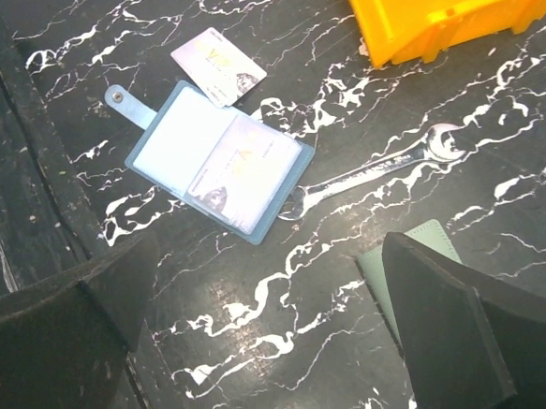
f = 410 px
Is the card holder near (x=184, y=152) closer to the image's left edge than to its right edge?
Yes.
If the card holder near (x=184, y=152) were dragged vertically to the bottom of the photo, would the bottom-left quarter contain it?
Yes.
